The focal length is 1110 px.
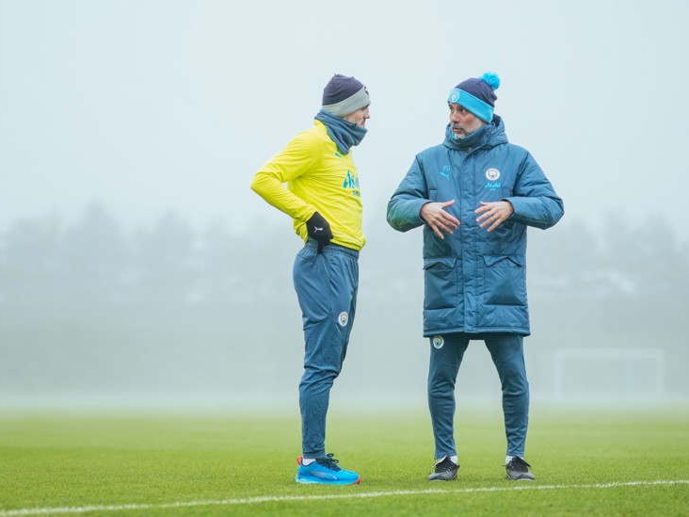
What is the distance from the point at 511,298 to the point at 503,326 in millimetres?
149

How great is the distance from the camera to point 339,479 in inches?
205

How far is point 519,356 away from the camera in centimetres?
548

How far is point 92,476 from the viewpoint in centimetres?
588

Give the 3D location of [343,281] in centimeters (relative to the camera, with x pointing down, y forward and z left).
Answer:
(11, 534, 1)

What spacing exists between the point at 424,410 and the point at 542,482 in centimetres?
2196

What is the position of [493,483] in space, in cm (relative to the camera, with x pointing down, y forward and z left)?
(104, 512, -69)

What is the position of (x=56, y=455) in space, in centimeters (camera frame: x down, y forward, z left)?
(142, 808, 208)

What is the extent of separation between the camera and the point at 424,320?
18.1 feet

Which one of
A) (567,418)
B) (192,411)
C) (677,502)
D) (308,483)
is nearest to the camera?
(677,502)

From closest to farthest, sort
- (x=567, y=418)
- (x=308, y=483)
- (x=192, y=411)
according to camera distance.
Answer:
(x=308, y=483) → (x=567, y=418) → (x=192, y=411)

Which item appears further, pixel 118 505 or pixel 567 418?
pixel 567 418

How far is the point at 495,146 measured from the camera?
5.62 meters

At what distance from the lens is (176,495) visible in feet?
15.4

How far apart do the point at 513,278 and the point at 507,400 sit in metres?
0.61

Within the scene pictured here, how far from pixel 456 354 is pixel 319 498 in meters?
1.37

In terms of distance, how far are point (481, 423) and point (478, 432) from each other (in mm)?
3606

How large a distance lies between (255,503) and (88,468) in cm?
256

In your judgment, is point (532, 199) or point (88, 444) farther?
point (88, 444)

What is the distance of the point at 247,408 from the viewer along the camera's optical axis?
28.5m

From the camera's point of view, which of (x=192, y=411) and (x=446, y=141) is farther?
(x=192, y=411)

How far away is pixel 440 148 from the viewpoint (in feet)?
18.8

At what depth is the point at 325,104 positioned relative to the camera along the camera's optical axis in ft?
18.3
